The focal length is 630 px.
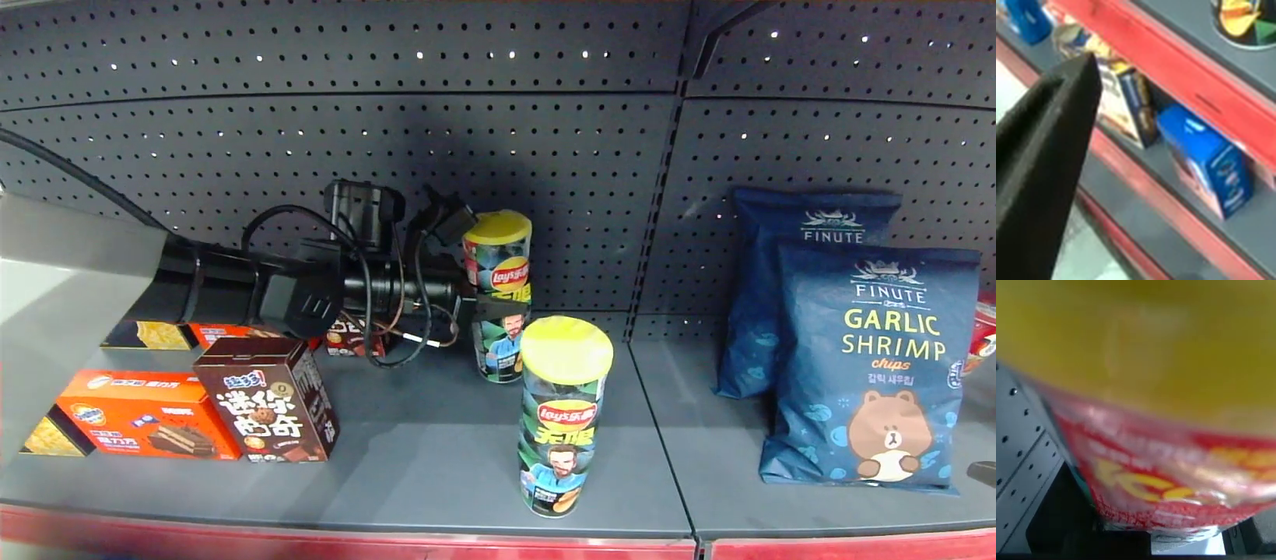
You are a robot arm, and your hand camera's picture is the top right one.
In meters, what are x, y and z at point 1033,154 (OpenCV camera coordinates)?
(-0.014, 0.002, 0.097)

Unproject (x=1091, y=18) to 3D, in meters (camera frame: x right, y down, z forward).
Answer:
(-0.033, -0.095, 0.513)

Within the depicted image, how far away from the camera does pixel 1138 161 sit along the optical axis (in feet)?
2.985

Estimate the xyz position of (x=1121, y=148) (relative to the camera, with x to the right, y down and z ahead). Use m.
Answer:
(-0.017, 0.011, 0.936)

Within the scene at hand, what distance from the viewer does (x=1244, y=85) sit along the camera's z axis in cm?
39.3

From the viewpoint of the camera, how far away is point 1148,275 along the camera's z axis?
56.97 inches

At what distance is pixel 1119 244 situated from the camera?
1508 millimetres

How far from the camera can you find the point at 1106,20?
494mm

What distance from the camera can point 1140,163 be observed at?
35.76 inches

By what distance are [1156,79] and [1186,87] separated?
0.035 meters

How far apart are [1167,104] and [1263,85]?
473 millimetres

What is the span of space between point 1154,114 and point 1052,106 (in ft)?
2.535

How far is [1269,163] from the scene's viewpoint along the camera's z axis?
0.395 m

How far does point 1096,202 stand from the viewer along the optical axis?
4.998ft

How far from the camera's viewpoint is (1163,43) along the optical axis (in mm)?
440
